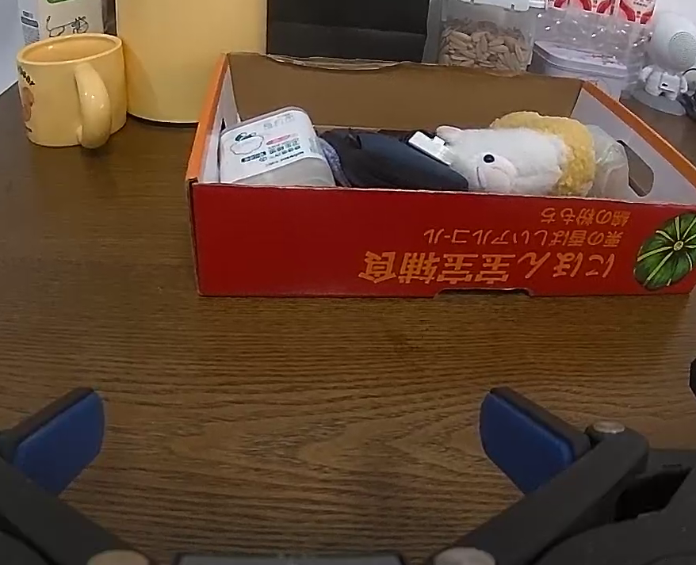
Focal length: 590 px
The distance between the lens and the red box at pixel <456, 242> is 30.9 centimeters.
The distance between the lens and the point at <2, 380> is 25.3 centimeters.
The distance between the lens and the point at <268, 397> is 26.9 centimeters.
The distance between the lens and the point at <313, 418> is 26.2 centimeters.
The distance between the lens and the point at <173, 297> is 31.6 centimeters.
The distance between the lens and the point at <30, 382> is 25.5 centimeters.
